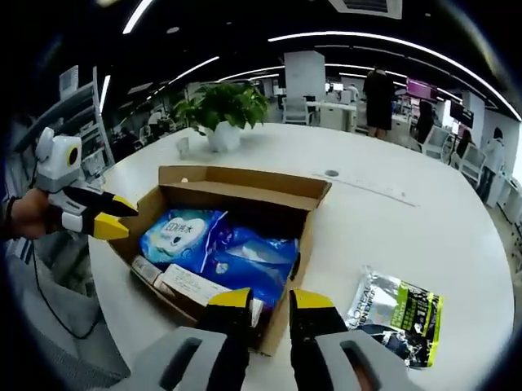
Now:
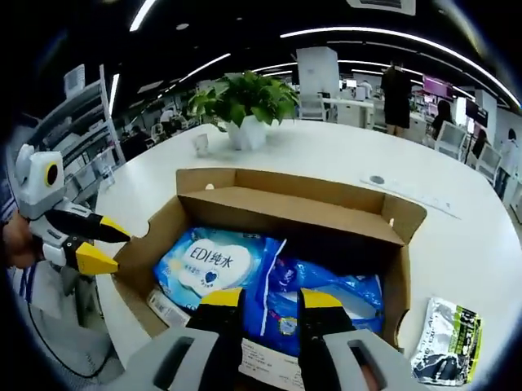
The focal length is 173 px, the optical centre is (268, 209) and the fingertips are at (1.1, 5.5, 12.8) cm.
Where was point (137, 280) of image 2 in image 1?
[126, 249]
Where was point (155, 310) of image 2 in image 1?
[136, 269]
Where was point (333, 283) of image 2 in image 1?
[257, 240]
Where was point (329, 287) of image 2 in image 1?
[251, 241]
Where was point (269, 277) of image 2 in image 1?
[212, 236]
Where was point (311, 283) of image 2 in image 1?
[240, 240]
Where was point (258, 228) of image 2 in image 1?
[214, 206]
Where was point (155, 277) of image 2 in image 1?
[139, 246]
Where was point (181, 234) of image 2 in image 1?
[161, 215]
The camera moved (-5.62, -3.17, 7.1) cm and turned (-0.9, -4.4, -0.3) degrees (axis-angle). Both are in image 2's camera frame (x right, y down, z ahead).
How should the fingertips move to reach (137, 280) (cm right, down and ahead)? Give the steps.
Same point in image 1: (126, 249)
Lens distortion: too large to triangulate
Estimated depth ≈ 16.7 cm
Right of the camera ≈ -17.6 cm
Down from the camera ≈ 9.6 cm
Offset = (right, down, depth) - fingertips = (-17.6, 9.6, 16.7) - (1.1, 5.5, 12.8) = (-18.7, 4.1, 3.9) cm
Would the fingertips close on that exact spot? no
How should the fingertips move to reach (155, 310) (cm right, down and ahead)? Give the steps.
Same point in image 1: (136, 269)
Lens distortion: too large to triangulate
Estimated depth ≈ 14.8 cm
Right of the camera ≈ -13.7 cm
Down from the camera ≈ 12.3 cm
Offset = (right, down, depth) - fingertips = (-13.7, 12.3, 14.8) - (1.1, 5.5, 12.8) = (-14.8, 6.8, 2.0) cm
Would the fingertips close on that exact spot? no
